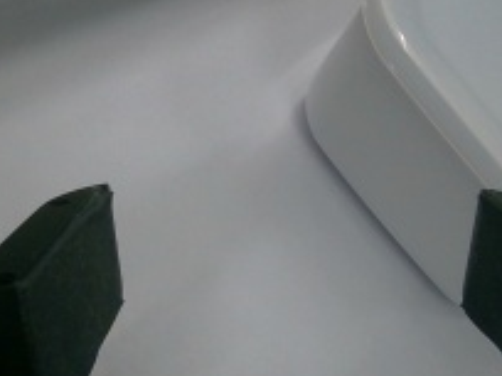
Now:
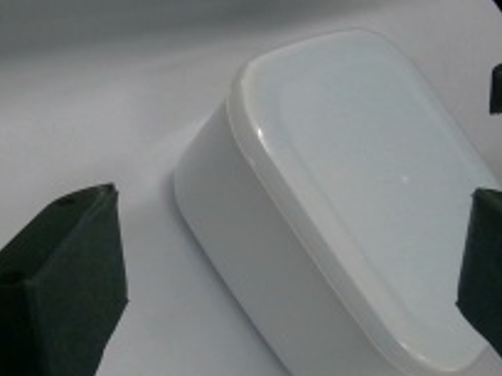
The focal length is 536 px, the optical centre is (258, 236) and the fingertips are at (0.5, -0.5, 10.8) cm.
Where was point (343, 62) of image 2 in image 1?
out of view
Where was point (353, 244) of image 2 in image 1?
out of view
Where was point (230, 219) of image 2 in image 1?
[370, 138]
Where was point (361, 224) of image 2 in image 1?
out of view
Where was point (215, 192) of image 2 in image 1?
[352, 112]
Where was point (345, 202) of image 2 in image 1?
[501, 103]
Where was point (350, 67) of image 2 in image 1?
out of view
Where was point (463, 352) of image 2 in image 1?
out of view
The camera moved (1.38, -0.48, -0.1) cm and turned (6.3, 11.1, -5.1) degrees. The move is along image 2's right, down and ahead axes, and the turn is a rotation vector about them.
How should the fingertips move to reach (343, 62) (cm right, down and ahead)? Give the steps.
In image 1: out of view, so can't triangulate
Estimated depth ≈ 19.8 cm
Right of the camera = (x - centre x) · depth / focal length = (343 - 258) · 19.8 / 536 = 3.1 cm
Down from the camera = (y - centre y) · depth / focal length = (62 - 236) · 19.8 / 536 = -6.4 cm
Offset = (right, down, depth) - fingertips = (3.1, -6.4, 19.8) - (0.5, -0.5, 10.8) = (2.6, -5.9, 9.0) cm
Would closing now pinch that exact spot? no
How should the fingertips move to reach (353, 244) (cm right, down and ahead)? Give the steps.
In image 1: out of view, so can't triangulate
Estimated depth ≈ 16.2 cm
Right of the camera = (x - centre x) · depth / focal length = (353 - 258) · 16.2 / 536 = 2.9 cm
Down from the camera = (y - centre y) · depth / focal length = (244 - 236) · 16.2 / 536 = 0.2 cm
Offset = (right, down, depth) - fingertips = (2.9, 0.2, 16.2) - (0.5, -0.5, 10.8) = (2.4, 0.7, 5.4) cm
Would closing now pinch that exact spot? no
